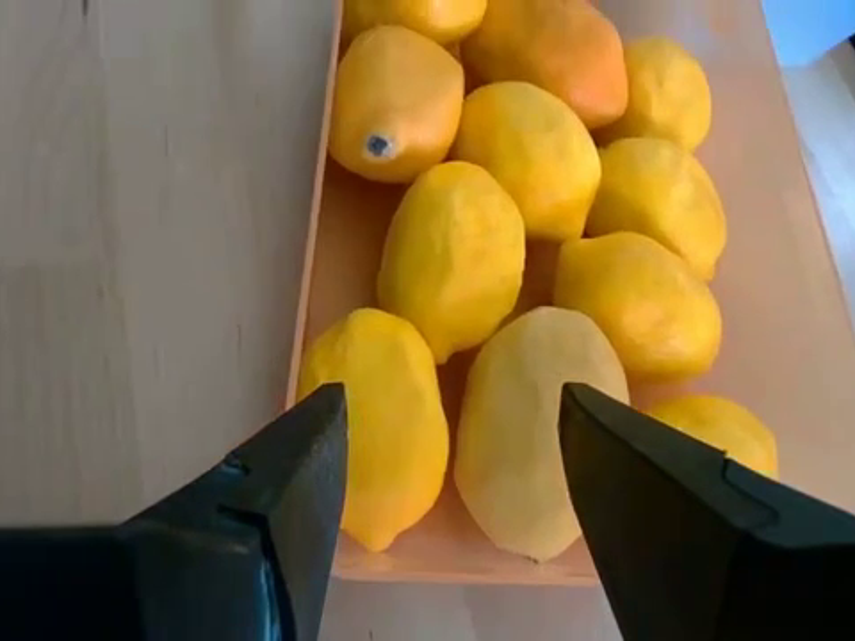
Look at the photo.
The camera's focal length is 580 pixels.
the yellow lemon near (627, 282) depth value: 8.1 in
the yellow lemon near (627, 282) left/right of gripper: Right
